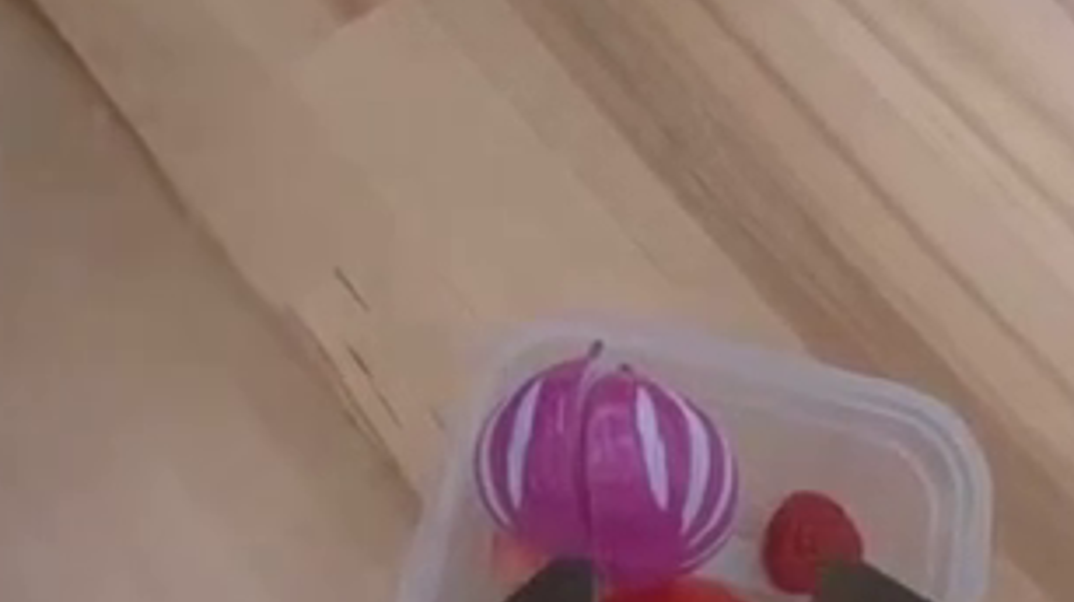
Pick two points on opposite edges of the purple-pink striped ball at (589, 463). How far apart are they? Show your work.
Real span ≈ 5.5 cm
Edges: (498, 405), (722, 549)
Span in pixels = √((722 - 498)² + (549 - 405)²) = 266 px
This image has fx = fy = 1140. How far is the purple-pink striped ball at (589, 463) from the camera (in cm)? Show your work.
Distance from the camera = focal length × real span / span in pixels = 1140 × 5.5 / 266 = 23.6 cm
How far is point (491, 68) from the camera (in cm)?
34.5
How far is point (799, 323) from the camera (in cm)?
32.6
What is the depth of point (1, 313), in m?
0.310
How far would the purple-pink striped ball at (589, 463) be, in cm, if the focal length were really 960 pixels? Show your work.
Distance from the camera = focal length × real span / span in pixels = 960 × 5.5 / 266 = 19.8 cm
